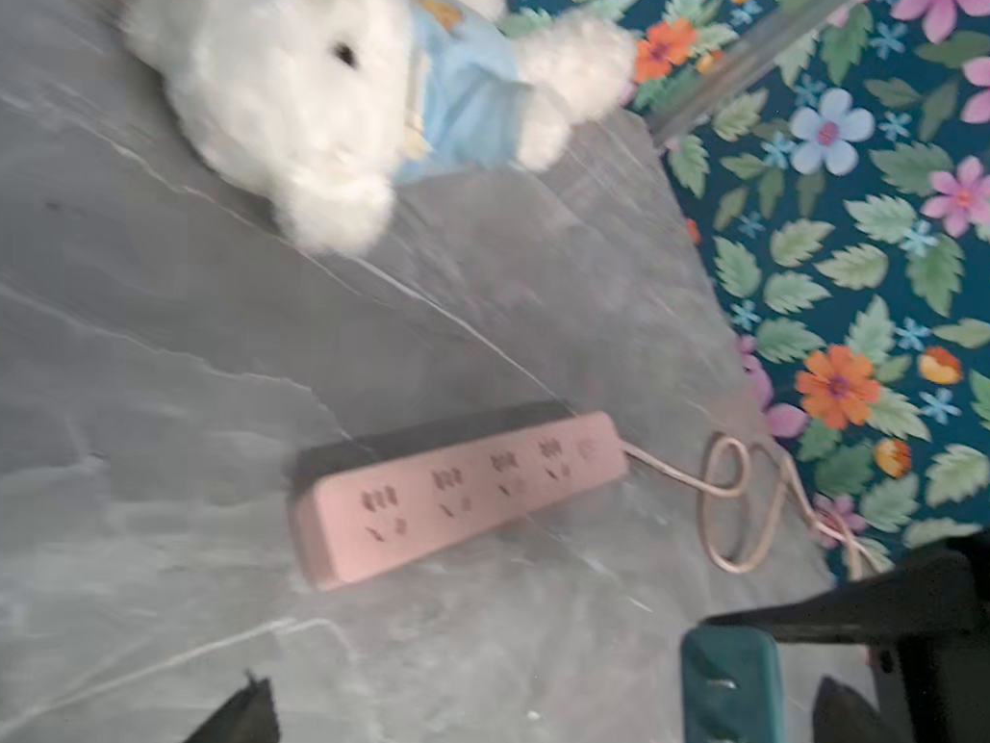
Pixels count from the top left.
Suppose someone stood far beyond both objects, looking straight back toward the camera. Which would be nearer to them, the pink power strip or the teal charger plug? The pink power strip.
Poking the teal charger plug so it moves away from the image's vertical centre line: right or left side? Left.
Between the teal charger plug and the image centre, which has the smaller pixel x-coordinate, the object or the centre? The centre.
Comparing closeness to the camera, which of these claims is accurate: the teal charger plug is nearer or the pink power strip is nearer? The teal charger plug is nearer.
